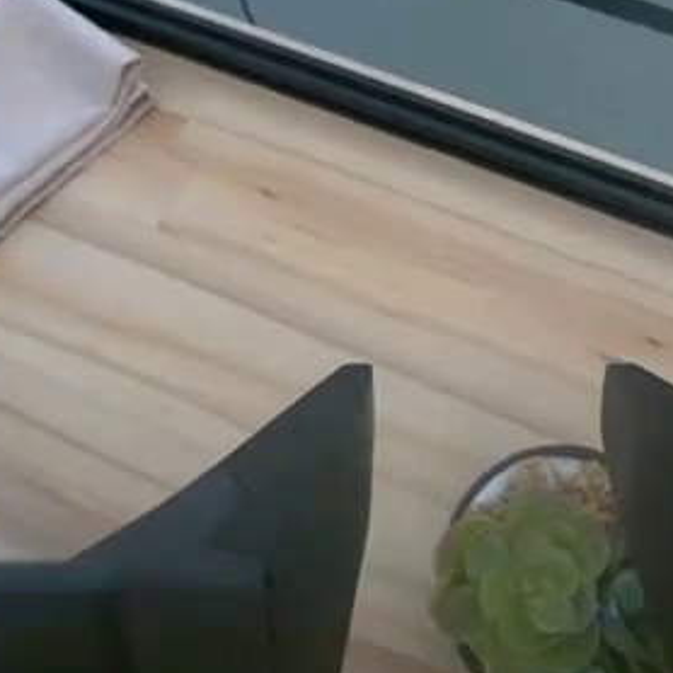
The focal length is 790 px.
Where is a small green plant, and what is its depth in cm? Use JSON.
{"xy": [524, 560], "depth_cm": 28.3}
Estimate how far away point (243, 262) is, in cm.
41.7
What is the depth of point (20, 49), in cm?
45.4
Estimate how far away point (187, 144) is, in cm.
45.0
